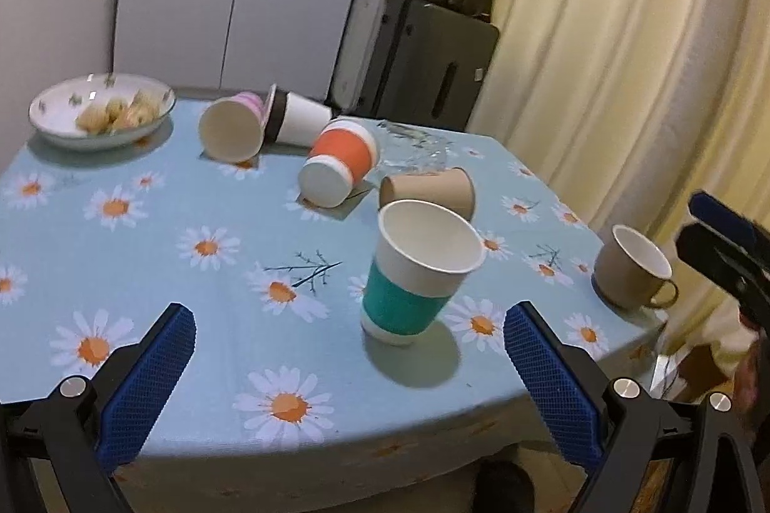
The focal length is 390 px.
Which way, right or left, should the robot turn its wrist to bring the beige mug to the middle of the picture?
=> right
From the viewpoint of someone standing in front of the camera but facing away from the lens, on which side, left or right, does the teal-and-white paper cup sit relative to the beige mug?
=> left
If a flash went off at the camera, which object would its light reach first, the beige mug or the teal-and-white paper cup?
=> the teal-and-white paper cup
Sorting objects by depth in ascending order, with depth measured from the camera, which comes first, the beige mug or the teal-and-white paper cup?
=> the teal-and-white paper cup
